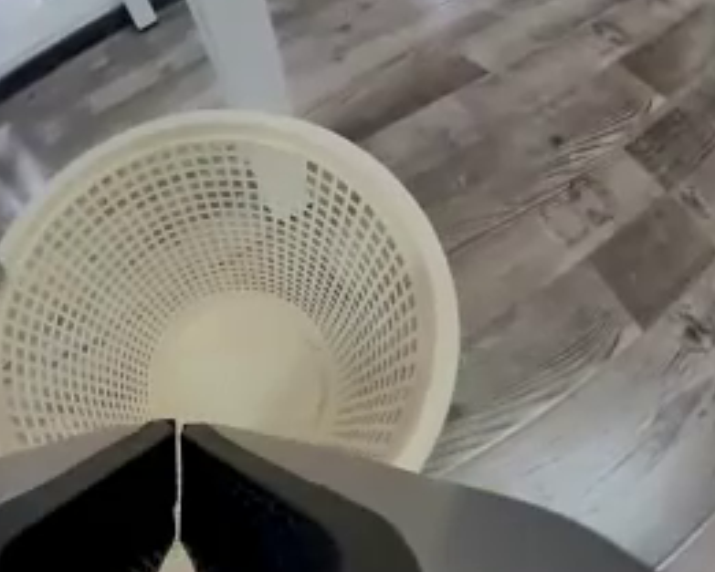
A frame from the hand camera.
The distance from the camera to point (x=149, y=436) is 4 in.
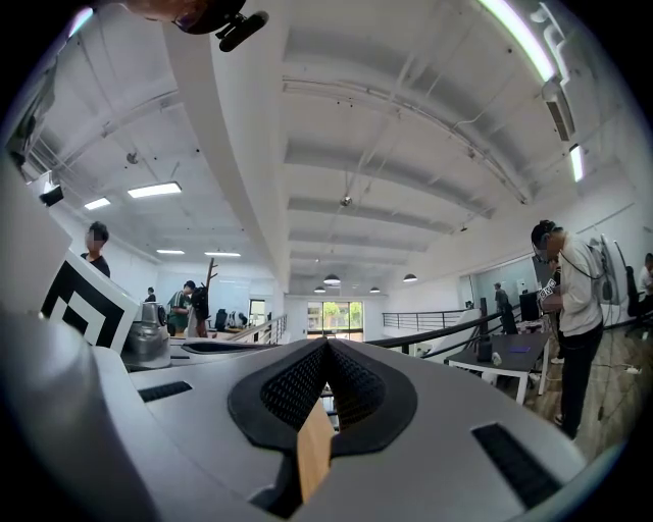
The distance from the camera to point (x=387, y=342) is 46 in.
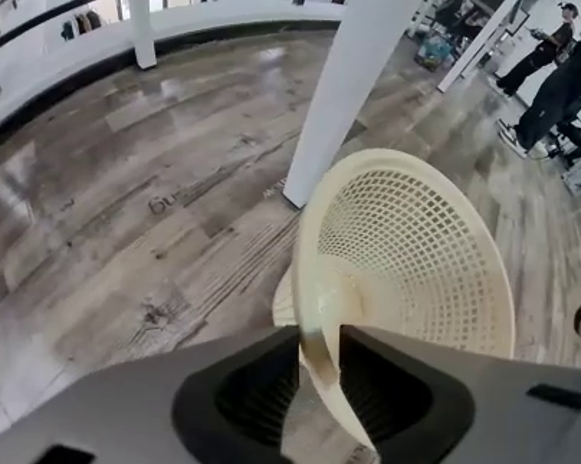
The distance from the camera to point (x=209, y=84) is 22 in.
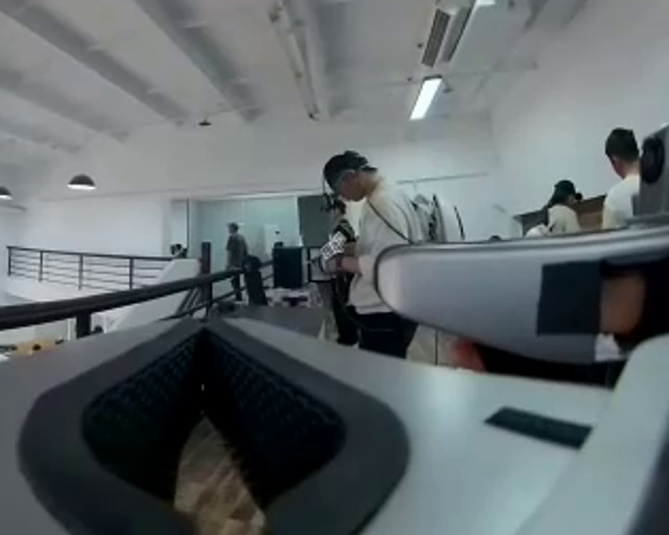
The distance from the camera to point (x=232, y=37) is 108 in.
